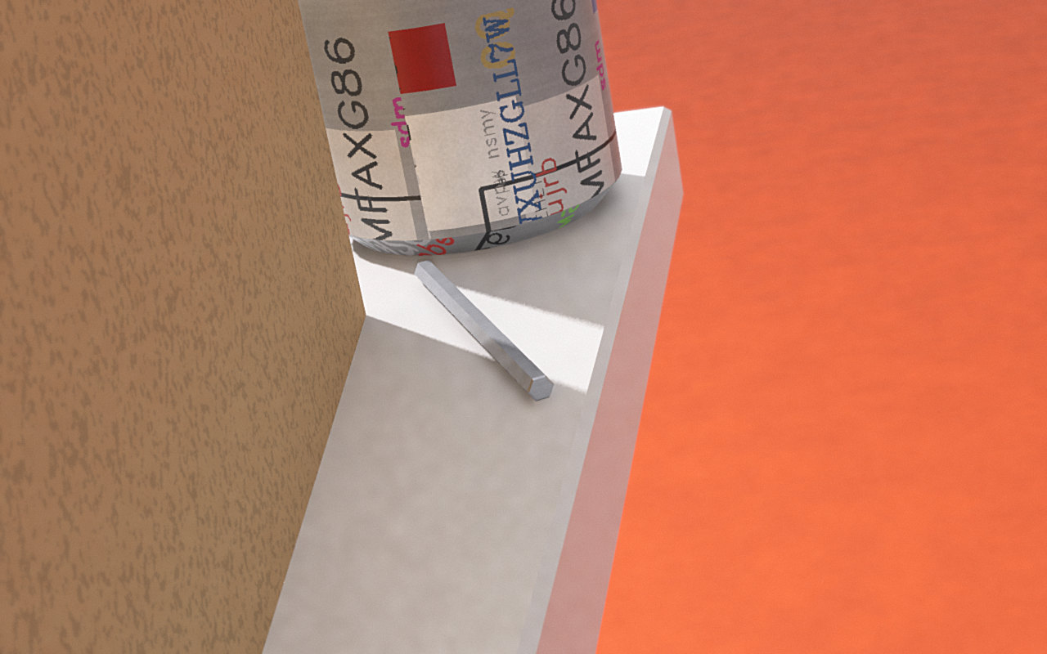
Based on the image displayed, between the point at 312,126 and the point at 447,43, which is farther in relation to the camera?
the point at 447,43

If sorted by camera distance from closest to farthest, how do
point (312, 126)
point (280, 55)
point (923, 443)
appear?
point (280, 55), point (312, 126), point (923, 443)

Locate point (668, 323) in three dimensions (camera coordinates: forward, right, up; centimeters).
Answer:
(207.9, 17.7, 0.4)

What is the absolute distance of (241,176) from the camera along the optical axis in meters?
0.28

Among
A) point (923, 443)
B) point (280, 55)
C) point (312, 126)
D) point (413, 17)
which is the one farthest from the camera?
point (923, 443)

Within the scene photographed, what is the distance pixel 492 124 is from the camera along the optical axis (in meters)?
0.39

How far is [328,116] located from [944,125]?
2.39 meters

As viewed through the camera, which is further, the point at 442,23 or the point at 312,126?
the point at 442,23

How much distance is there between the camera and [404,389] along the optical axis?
1.087 feet

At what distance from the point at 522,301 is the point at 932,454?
4.383 ft

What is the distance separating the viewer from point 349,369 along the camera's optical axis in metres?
0.35

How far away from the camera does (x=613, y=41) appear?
3.71 m

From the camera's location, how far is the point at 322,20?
0.39 m

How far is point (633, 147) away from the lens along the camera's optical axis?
0.47m

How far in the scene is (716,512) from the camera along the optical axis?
160.1 cm

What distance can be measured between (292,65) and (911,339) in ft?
5.39

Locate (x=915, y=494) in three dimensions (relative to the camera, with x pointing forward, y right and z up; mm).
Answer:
(1569, 361, -154)

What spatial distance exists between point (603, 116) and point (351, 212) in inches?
2.56

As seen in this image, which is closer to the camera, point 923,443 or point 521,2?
point 521,2

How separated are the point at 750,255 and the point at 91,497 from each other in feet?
6.91

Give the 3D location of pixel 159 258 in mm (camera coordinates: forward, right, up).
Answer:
(225, -48, 9)

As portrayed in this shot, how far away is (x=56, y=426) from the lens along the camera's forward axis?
0.584ft

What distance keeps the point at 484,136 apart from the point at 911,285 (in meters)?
1.73
